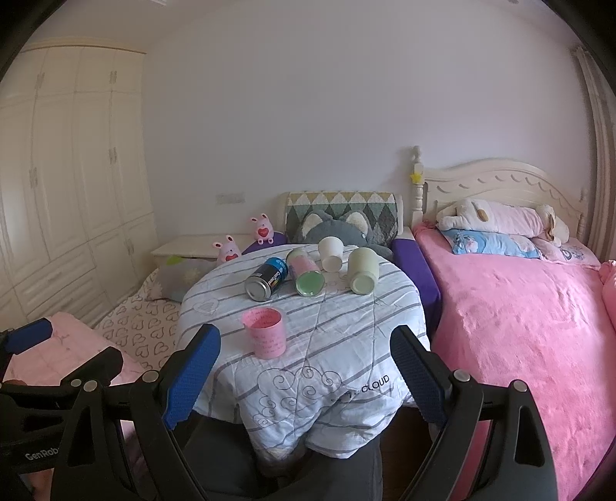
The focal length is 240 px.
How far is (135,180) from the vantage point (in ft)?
5.547

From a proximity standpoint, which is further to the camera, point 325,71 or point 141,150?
point 141,150

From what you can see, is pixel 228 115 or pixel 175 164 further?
pixel 175 164

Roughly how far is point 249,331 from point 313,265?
0.237 m

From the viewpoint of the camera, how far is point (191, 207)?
6.038ft

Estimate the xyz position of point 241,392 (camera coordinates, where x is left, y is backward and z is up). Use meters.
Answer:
(0.099, -0.331, -0.204)

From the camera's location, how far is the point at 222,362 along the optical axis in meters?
0.354

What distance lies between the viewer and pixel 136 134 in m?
1.566

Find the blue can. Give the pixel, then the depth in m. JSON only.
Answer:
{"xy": [267, 283], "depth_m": 0.492}

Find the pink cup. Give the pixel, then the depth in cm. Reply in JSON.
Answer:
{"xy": [266, 333], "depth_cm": 33.4}

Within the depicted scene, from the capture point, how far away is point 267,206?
5.428 ft

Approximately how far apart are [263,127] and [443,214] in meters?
1.291

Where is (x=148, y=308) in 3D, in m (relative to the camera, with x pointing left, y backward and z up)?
(0.959, -1.232, -0.273)

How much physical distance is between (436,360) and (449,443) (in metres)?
0.041

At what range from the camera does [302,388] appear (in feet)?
1.049

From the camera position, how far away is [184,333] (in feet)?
1.393

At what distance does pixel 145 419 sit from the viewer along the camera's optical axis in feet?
0.166

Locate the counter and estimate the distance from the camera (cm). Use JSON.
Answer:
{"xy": [346, 339], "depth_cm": 37.9}

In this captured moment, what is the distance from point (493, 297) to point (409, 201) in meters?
0.890

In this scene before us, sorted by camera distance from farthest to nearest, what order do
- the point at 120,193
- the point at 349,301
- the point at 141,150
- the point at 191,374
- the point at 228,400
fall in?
the point at 141,150, the point at 120,193, the point at 349,301, the point at 228,400, the point at 191,374
